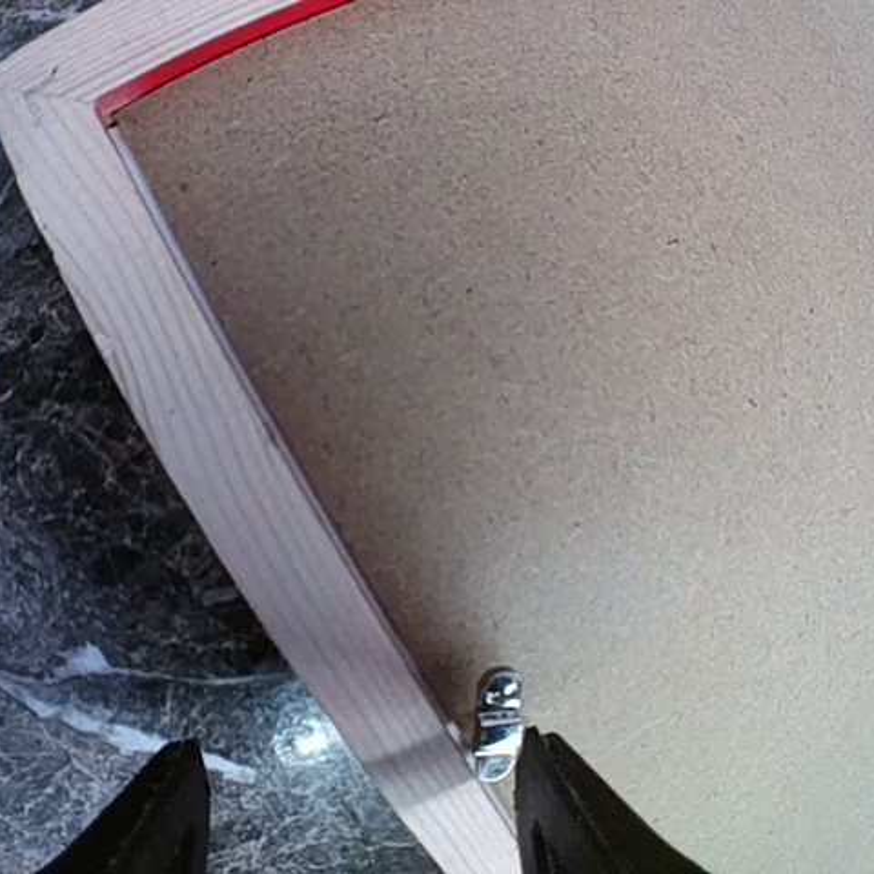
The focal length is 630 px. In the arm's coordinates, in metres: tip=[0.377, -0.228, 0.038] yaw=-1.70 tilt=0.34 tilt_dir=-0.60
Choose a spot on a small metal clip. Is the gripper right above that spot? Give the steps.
Small metal clip: pixel (499, 729)
Spot straight below the gripper: (357, 750)
Gap right in the picture ≈ 0.025 m
Gap up in the picture ≈ 0.001 m
Picture right, in the arm's axes = (cos(yaw), sin(yaw)) = (cos(-1.70), sin(-1.70)) = (-0.129, -0.992)
Picture up, in the arm's axes = (-sin(yaw), cos(yaw)) = (0.992, -0.129)
Move = gap right × picture right + gap up × picture up = 0.025 × (-0.129, -0.992) + 0.001 × (0.992, -0.129) = (-0.002, -0.025) m
Target = tip + move = (0.377, -0.228) + (-0.002, -0.025) = (0.375, -0.253) m
Length of the move = √((-0.002)² + (-0.025)²) = 0.025 m
Lined up (within 0.02 m)? 0.025 ≥ 0.02, so no
